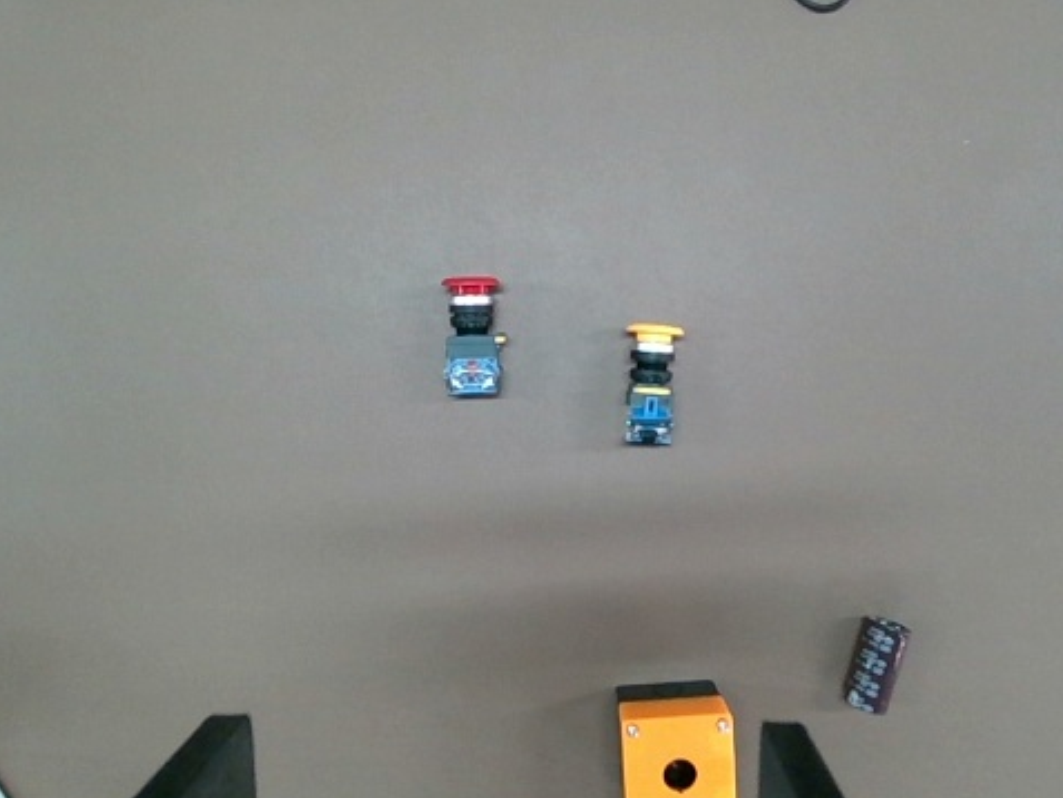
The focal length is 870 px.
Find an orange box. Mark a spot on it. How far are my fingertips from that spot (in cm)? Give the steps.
Where the fingertips would meet: pixel (514, 743), depth: about 16.4 cm
Orange box: pixel (678, 725), depth: about 55.6 cm
Ahead = object depth - fingertip depth = 55.6 - 16.4 = 39.2 cm
Right of the fingertips: about 8.0 cm
Down from the fingertips: about 13.2 cm
Distance = sqrt(ahead^2 + right^2 + down^2) = sqrt(39.2^2 + 8.0^2 + 13.2^2) = 42.1 cm
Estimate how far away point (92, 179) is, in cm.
57.9
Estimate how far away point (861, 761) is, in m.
0.622
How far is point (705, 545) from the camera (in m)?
0.607
